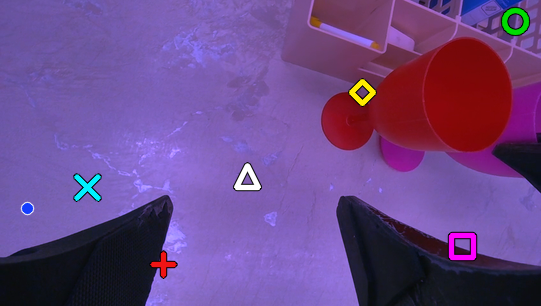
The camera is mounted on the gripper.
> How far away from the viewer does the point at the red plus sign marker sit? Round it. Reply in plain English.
The point at the red plus sign marker is at a depth of 0.29 m.
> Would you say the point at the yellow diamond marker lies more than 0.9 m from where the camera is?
No
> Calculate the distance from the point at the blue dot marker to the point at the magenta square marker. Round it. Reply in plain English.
The vector from the point at the blue dot marker to the point at the magenta square marker has a length of 0.54 m.
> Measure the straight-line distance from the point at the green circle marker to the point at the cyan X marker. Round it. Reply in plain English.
A straight line from the point at the green circle marker to the point at the cyan X marker would be 0.50 m long.
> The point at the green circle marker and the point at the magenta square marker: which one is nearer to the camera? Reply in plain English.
Comparing the point at the green circle marker with the point at the magenta square marker, the nearer to the camera is the point at the green circle marker.
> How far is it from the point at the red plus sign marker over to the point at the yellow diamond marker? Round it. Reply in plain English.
A string stretched from the point at the red plus sign marker to the point at the yellow diamond marker would measure 0.31 m.
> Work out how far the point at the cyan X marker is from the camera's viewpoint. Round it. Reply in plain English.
The estimated depth of the point at the cyan X marker from the camera is 0.28 m.
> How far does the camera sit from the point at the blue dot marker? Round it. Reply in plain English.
In camera coordinates, the point at the blue dot marker has a depth of 0.26 m.
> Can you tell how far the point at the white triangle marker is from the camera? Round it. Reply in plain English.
The point at the white triangle marker is at a depth of 0.32 m.
